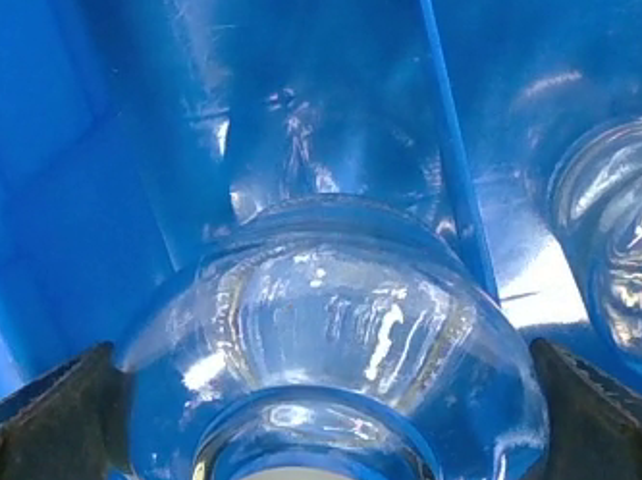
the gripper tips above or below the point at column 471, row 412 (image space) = above
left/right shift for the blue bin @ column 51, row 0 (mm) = left by 63
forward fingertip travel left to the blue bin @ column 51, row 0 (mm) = 74
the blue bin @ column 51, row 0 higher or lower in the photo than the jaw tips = higher
